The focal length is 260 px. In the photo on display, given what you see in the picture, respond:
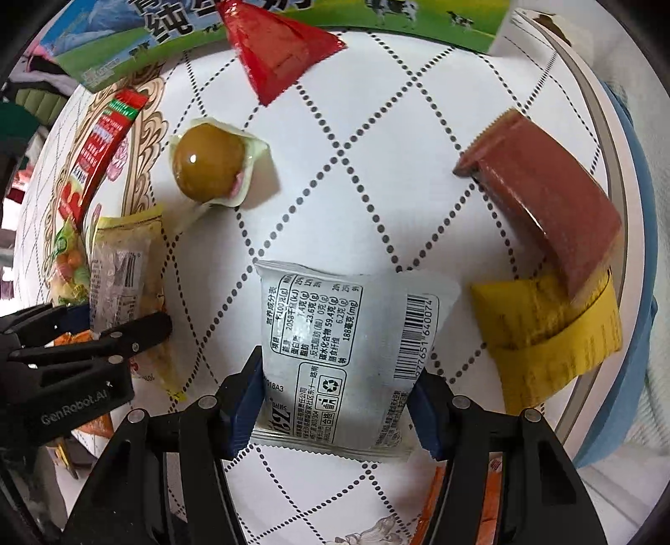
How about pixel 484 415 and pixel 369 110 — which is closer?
pixel 484 415

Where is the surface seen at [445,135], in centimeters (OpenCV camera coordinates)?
(5.1, -6.7, 9.6)

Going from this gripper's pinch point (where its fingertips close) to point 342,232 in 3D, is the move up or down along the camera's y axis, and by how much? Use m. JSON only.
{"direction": "up", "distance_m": 0.057}

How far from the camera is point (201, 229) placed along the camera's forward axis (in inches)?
4.73

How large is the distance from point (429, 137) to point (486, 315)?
8.2 cm

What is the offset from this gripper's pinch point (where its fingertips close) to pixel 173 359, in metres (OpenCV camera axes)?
(-0.105, 0.012, 0.010)

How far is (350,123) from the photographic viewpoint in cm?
10.0

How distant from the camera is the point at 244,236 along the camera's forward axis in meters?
0.112

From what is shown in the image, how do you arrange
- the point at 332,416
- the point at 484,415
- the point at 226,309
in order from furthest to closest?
the point at 226,309 > the point at 332,416 > the point at 484,415

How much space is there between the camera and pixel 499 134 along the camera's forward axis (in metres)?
0.092

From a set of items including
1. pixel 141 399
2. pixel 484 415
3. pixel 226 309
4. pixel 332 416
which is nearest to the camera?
pixel 484 415

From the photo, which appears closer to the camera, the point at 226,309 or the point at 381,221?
the point at 381,221

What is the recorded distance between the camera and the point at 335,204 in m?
0.100

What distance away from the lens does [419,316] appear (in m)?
0.083

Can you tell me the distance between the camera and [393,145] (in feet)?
0.320

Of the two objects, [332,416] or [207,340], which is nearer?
[332,416]

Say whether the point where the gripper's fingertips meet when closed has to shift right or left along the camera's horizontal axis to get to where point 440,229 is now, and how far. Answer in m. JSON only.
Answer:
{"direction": "right", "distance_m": 0.042}

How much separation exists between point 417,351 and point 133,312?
6.00 inches

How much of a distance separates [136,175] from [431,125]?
0.175 m

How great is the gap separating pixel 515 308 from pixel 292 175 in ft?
0.364

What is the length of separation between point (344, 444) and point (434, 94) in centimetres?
16.9

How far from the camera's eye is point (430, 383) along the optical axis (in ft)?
0.276

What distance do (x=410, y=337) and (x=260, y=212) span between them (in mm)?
79

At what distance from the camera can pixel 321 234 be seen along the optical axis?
10.2cm

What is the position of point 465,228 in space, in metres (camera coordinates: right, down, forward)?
(0.054, -0.023, 0.095)

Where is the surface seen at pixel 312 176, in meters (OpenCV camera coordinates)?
(-0.009, -0.045, 0.101)

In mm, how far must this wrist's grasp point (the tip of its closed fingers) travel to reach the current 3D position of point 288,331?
49
